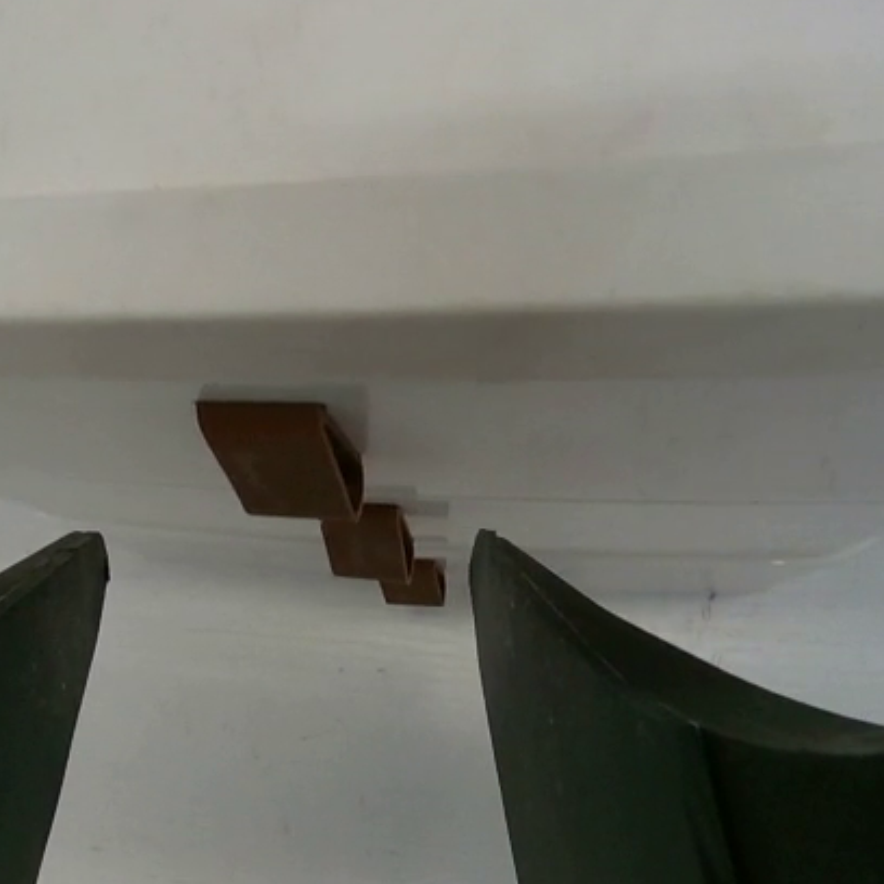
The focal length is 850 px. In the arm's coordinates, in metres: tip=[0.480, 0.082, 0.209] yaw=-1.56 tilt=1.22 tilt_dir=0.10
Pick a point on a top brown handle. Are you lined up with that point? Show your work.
Top brown handle: pixel (276, 456)
Going straight down, the gripper lands at: (421, 658)
Offset right in the image ≈ 0.004 m
Offset up in the image ≈ 0.011 m
Image right, in the arm's axes = (cos(yaw), sin(yaw)) = (cos(-1.56), sin(-1.56)) = (0.011, -1.000)
Image up, in the arm's axes = (-sin(yaw), cos(yaw)) = (1.000, 0.011)
Move = offset right · image right + offset up · image up = 0.004 · (0.011, -1.000) + 0.011 · (1.000, 0.011) = (0.011, -0.004) m
New position = tip + move = (0.480, 0.082) + (0.011, -0.004) = (0.491, 0.078) m
Distance to move = √(0.011² + (-0.004)²) = 0.012 m
Lined up (within 0.02 m)? 0.012 < 0.02, so yes
